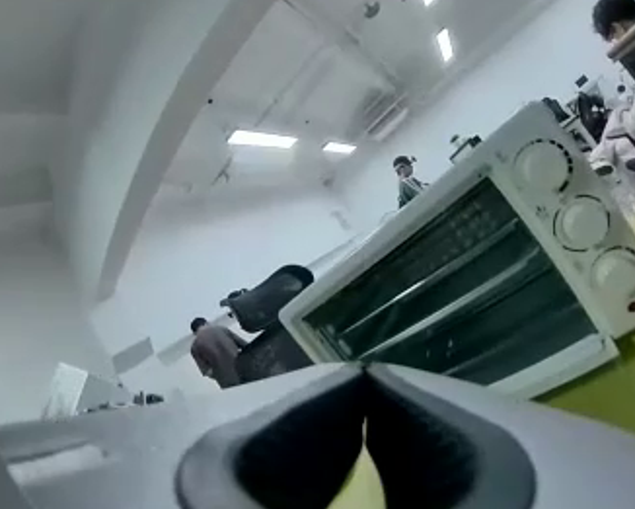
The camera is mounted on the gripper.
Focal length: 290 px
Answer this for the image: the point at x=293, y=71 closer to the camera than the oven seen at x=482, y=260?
no
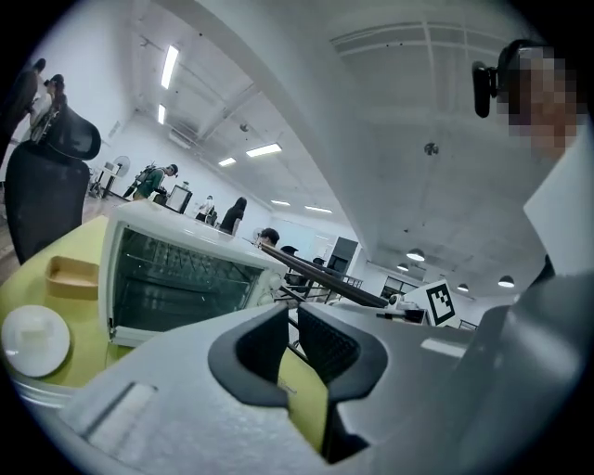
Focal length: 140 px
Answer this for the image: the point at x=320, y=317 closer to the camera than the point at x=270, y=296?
yes
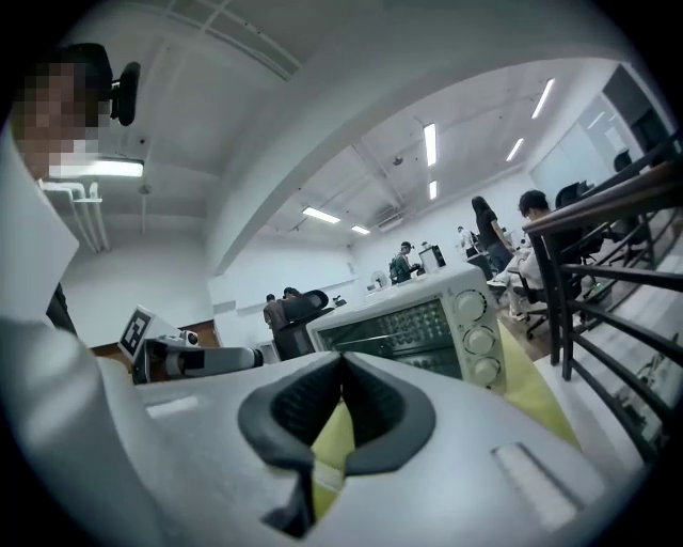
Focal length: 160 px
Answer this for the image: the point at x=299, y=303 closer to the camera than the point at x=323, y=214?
yes
